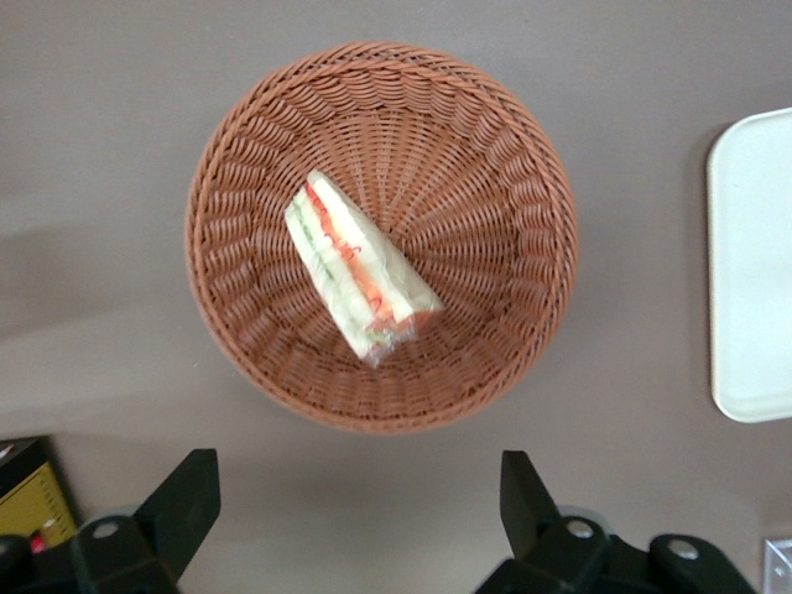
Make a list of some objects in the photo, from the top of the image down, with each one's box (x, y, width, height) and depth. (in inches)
1. brown wicker basket: [186, 42, 391, 391]; 14.7 in
2. white tray: [709, 109, 83, 313]; 14.9 in
3. wrapped sandwich: [285, 171, 158, 195]; 11.8 in
4. black and yellow box: [0, 437, 77, 115]; 17.7 in

